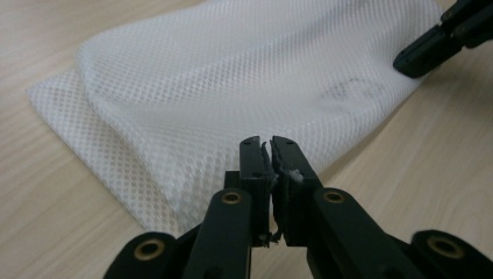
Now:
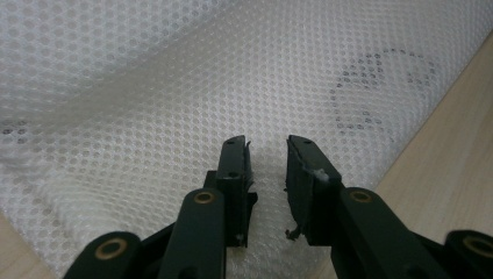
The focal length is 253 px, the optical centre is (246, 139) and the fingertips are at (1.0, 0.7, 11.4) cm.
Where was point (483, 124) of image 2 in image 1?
[426, 139]
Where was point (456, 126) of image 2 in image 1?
[406, 139]
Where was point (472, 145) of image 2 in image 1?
[416, 153]
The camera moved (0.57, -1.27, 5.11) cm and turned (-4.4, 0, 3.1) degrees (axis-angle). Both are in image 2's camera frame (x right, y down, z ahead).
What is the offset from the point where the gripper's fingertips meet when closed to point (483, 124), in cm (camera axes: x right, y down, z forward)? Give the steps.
Match in image 1: (426, 139)
Lens distortion: small
Corrected for the turn = (426, 139) rotated by (4.4, 0, -3.1) degrees = (426, 110)
Shift in x = 426 − 483 = -57 px
Pixels from centre = 426 − 246 = 180 px
Depth = (focal length × move right − pixels from centre × move ahead) / shift = (253 × 0.57 − 180 × 5.11) / (-57) = (144.21 − 919.8) / (-57) = -775.59 / (-57) = 13.6 cm
Right of the camera = (x − centre x) × depth / focal length = (483 − 246) × 13.6 / 253 = 12.7 cm
Down from the camera = (y − centre y) × depth / focal length = (124 − 139) × 13.6 / 253 = -0.8 cm
Offset = (right, down, depth) − fingertips = (12.7, -0.8, 13.6) − (1.0, 0.7, 11.4) = (11.7, -1.5, 2.2) cm
Is that point where the fingertips would close? no
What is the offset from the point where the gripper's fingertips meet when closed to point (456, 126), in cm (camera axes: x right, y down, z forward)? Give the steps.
Match in image 1: (406, 139)
Lens distortion: small
Corrected for the turn = (406, 139) rotated by (4.4, 0, -3.1) degrees = (406, 111)
Shift in x = 406 − 456 = -50 px
Pixels from centre = 406 − 246 = 160 px
Depth = (focal length × move right − pixels from centre × move ahead) / shift = (253 × 0.57 − 160 × 5.11) / (-50) = (144.21 − 817.6) / (-50) = -673.39 / (-50) = 13.5 cm
Right of the camera = (x − centre x) × depth / focal length = (456 − 246) × 13.5 / 253 = 11.2 cm
Down from the camera = (y − centre y) × depth / focal length = (126 − 139) × 13.5 / 253 = -0.7 cm
Offset = (right, down, depth) − fingertips = (11.2, -0.7, 13.5) − (1.0, 0.7, 11.4) = (10.2, -1.4, 2.1) cm
Is that point where the fingertips would close? no
